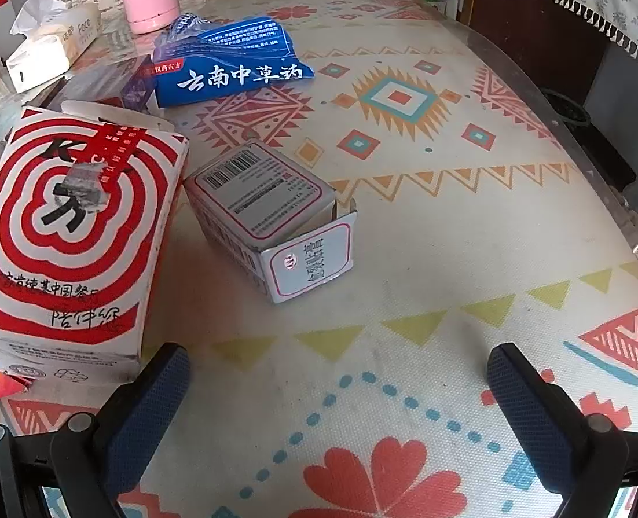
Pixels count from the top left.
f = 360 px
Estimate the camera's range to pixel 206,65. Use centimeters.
about 19.6 cm
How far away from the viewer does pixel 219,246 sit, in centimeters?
about 13.7 cm
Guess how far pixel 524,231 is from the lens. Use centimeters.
about 14.2 cm
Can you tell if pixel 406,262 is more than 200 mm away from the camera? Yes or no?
no
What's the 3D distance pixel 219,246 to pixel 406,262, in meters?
about 0.074 m
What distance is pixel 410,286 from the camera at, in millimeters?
about 131 mm
